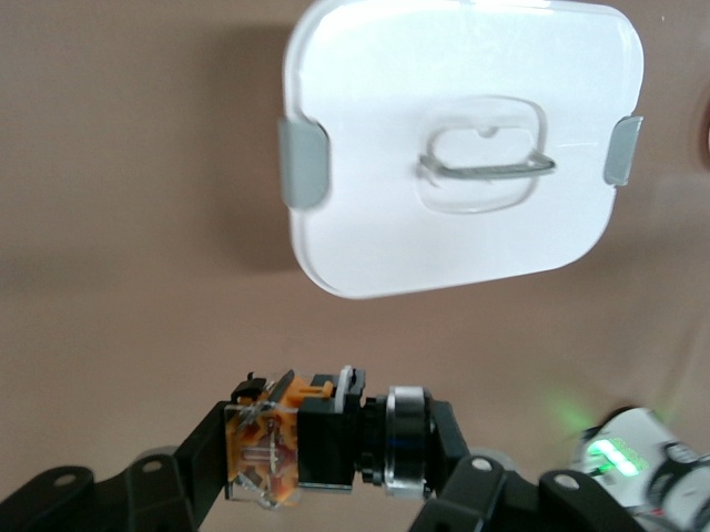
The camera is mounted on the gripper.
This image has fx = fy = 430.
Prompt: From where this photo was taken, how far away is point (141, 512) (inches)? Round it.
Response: 4 in

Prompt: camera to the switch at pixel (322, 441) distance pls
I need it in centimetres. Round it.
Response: 13 cm

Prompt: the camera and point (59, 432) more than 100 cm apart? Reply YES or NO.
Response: NO

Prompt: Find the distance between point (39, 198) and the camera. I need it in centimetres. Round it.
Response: 40 cm

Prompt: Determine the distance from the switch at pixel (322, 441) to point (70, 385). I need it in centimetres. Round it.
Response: 48 cm

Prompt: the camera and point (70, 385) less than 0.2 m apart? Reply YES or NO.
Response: NO

